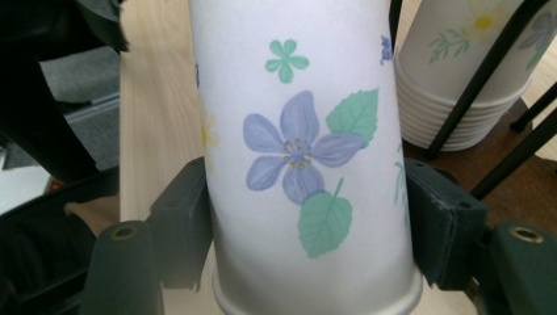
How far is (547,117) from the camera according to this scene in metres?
0.107

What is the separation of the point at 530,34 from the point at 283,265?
0.474 feet

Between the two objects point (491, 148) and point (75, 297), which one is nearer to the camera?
point (491, 148)

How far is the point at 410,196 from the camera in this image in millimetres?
72

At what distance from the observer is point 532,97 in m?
0.216

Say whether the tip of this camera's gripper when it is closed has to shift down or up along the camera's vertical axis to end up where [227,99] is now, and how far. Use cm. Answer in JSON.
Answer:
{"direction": "up", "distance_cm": 1.8}

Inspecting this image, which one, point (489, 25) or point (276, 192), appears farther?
point (489, 25)

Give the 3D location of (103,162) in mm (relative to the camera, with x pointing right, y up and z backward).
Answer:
(-676, -20, -1097)

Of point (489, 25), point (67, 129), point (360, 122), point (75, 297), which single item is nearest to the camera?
point (360, 122)

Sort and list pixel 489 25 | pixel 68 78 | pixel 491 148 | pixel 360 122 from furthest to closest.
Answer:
pixel 68 78, pixel 491 148, pixel 489 25, pixel 360 122

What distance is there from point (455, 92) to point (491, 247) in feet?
0.389

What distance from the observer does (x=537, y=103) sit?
172 mm

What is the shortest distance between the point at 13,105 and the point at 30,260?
7.33 inches

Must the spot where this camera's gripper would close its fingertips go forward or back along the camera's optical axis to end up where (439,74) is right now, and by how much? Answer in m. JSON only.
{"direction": "forward", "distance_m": 0.035}

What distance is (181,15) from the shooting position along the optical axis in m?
0.343

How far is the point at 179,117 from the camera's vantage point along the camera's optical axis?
250mm

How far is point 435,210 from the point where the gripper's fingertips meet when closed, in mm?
57

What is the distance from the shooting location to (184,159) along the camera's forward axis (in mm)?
225

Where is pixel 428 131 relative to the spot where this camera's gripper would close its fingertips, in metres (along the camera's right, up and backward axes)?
(0.085, 0.022, -0.064)

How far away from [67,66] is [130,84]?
1.561 m

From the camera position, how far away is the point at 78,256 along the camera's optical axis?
10.71 inches

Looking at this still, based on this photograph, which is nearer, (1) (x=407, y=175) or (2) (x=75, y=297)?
(1) (x=407, y=175)

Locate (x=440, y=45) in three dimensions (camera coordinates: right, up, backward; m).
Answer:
(0.080, 0.055, -0.139)

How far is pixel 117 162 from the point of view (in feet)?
3.568

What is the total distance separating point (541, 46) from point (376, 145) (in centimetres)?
13.2

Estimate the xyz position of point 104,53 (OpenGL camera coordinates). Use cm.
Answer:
(-90.5, 54.3, -147.9)

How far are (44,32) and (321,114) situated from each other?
12.98 inches
